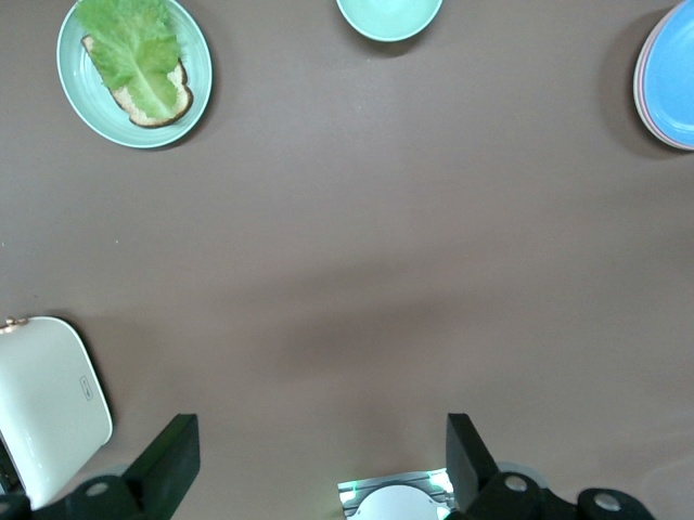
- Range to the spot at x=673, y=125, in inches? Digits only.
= 22.3
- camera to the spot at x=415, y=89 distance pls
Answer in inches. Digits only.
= 22.4
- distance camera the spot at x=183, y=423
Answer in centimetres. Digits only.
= 14.0
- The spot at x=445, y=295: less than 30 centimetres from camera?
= Nope.
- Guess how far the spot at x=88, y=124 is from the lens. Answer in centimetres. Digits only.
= 55.2
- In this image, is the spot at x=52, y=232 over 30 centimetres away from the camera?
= Yep.
